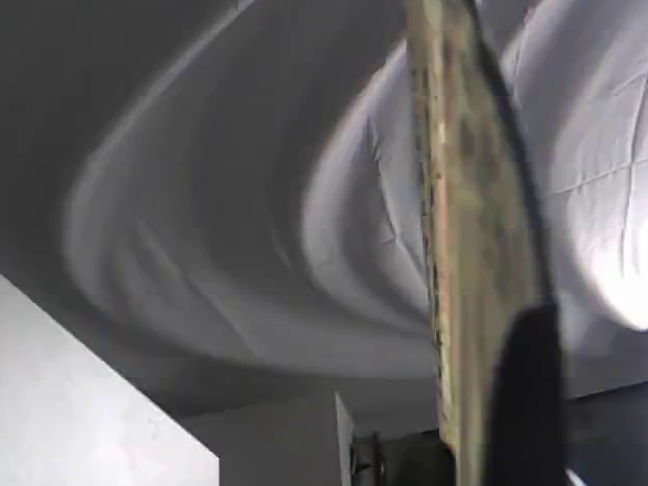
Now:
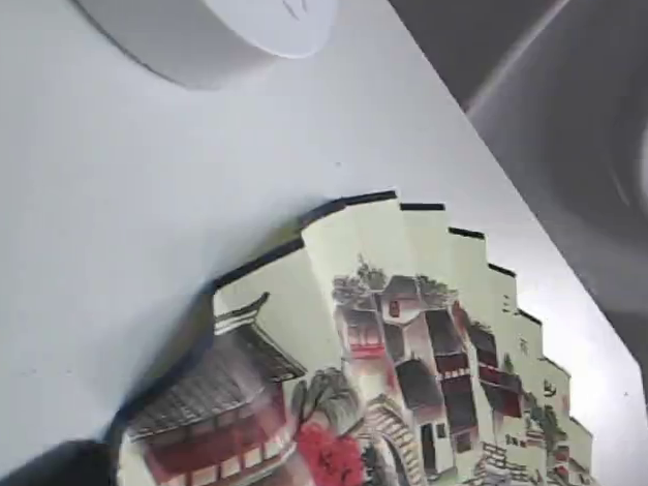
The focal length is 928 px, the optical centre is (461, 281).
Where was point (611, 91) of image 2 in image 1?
[261, 140]
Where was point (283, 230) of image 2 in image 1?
out of view
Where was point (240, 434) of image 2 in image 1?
out of view
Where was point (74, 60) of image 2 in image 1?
out of view
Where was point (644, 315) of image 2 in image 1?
[309, 368]
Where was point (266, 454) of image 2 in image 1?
out of view
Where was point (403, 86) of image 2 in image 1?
out of view
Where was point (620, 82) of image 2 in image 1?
[270, 132]
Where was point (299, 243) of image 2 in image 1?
out of view
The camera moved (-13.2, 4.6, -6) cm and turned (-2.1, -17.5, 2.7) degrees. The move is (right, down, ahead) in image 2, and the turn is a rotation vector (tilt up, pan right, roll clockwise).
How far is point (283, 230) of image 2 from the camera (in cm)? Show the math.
Same point in image 1: out of view, so can't triangulate
Estimated depth ≈ 32.6 cm
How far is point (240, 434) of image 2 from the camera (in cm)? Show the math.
Same point in image 1: out of view, so can't triangulate
Estimated depth ≈ 26.4 cm
